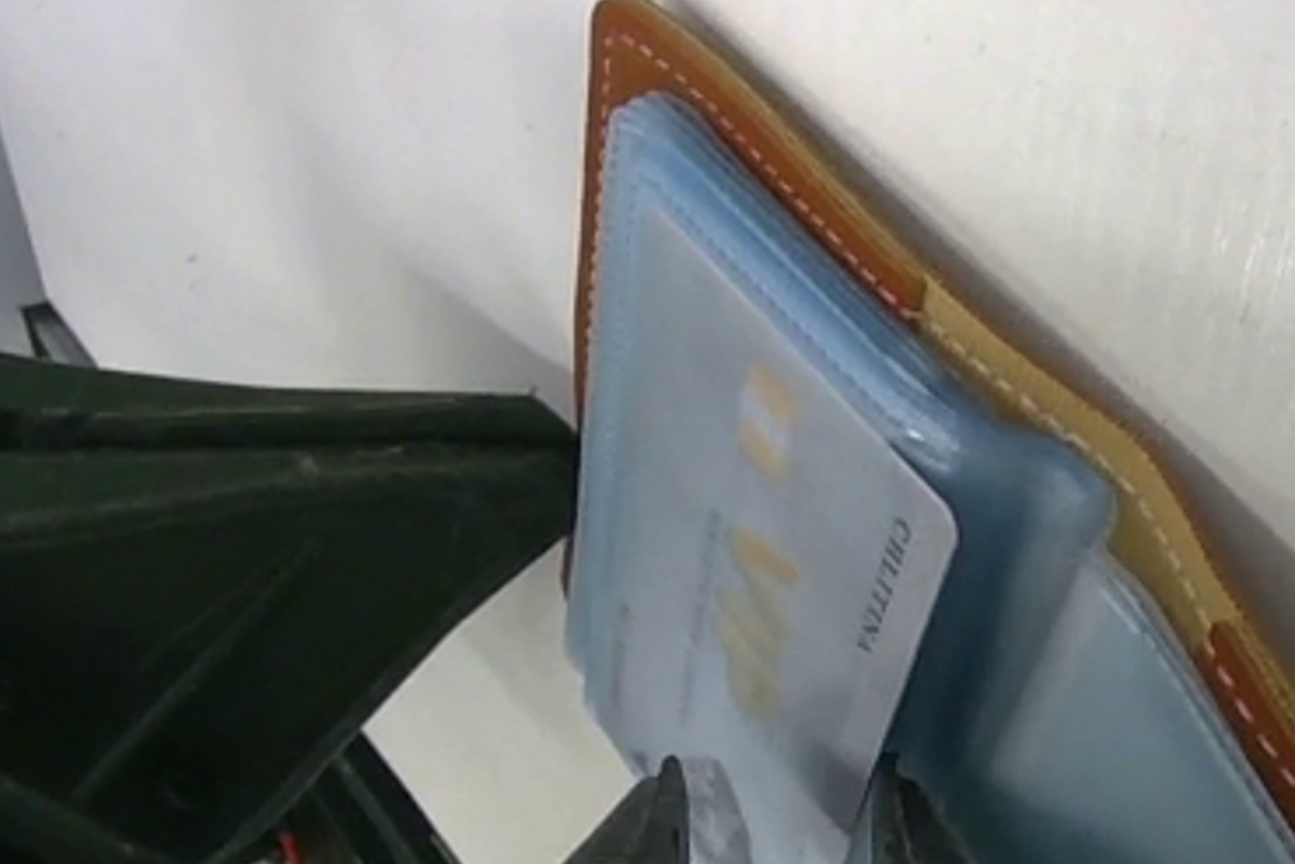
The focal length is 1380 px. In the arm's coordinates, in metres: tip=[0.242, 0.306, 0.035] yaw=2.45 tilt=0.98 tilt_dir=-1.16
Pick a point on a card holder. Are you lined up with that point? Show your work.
Card holder: at (1100, 722)
Spot straight below the gripper: (826, 787)
Offset right in the picture: about 0.037 m
Offset up in the picture: about 0.026 m
Picture right, in the arm's axes = (cos(yaw), sin(yaw)) = (cos(2.45), sin(2.45)) = (-0.770, 0.638)
Picture up, in the arm's axes = (-sin(yaw), cos(yaw)) = (-0.638, -0.770)
Move = offset right * picture right + offset up * picture up = 0.037 * (-0.770, 0.638) + 0.026 * (-0.638, -0.770) = (-0.045, 0.004) m
New position = tip + move = (0.242, 0.306) + (-0.045, 0.004) = (0.197, 0.310) m
Distance to move = sqrt((-0.045)^2 + 0.004^2) = 0.045 m
Lined up (within 0.02 m)? 0.045 >= 0.02, so no
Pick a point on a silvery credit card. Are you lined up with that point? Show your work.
Silvery credit card: at (761, 547)
Spot straight below the gripper: (826, 787)
Offset right in the picture: about -0.010 m
Offset up in the picture: about 0.026 m
Picture right, in the arm's axes = (cos(yaw), sin(yaw)) = (cos(2.45), sin(2.45)) = (-0.770, 0.638)
Picture up, in the arm's axes = (-sin(yaw), cos(yaw)) = (-0.638, -0.770)
Move = offset right * picture right + offset up * picture up = -0.010 * (-0.770, 0.638) + 0.026 * (-0.638, -0.770) = (-0.009, -0.026) m
New position = tip + move = (0.242, 0.306) + (-0.009, -0.026) = (0.233, 0.280) m
Distance to move = sqrt((-0.009)^2 + (-0.026)^2) = 0.028 m
Lined up (within 0.02 m)? 0.028 >= 0.02, so no
